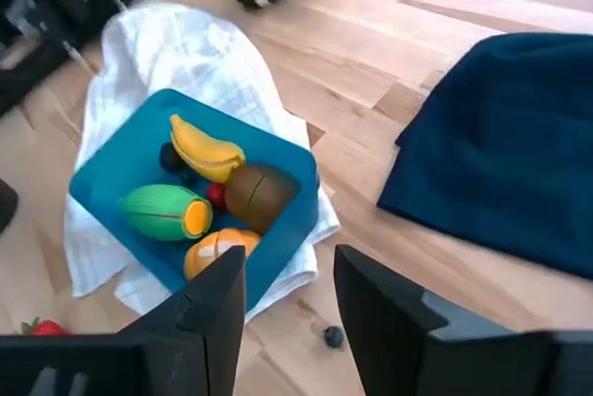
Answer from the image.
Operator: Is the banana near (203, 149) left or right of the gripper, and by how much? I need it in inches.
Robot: Around 2.4 inches to the left.
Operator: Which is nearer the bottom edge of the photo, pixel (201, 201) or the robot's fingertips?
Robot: The robot's fingertips are nearer the bottom of the photo than pixel (201, 201).
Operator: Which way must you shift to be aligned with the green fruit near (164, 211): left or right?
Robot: The answer is left.
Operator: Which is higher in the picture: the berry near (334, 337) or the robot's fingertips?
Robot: The robot's fingertips are higher in the picture.
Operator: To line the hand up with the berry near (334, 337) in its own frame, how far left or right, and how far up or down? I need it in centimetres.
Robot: Aligning the claw with the berry near (334, 337) in the gripper's frame takes 4.1 centimetres to the right and 12.5 centimetres down.
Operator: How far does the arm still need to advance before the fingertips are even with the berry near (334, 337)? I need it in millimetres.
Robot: 107 millimetres ahead.
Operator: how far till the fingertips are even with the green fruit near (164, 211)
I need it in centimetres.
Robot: About 16.4 centimetres along the axis.
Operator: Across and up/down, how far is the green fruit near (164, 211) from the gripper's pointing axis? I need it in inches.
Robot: Move the gripper 3.4 inches to the left and 2.1 inches down.
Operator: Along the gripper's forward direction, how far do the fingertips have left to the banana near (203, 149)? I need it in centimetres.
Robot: 21.5 centimetres.
